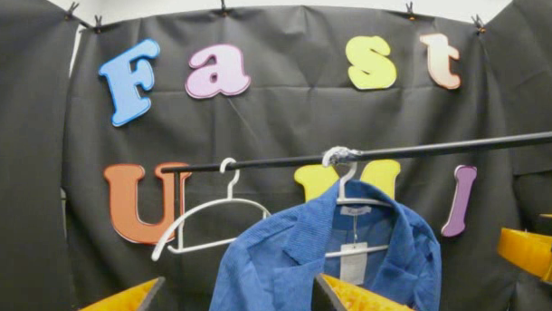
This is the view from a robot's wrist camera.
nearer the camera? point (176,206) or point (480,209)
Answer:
point (176,206)
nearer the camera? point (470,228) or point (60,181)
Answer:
point (60,181)
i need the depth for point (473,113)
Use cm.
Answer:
~85 cm
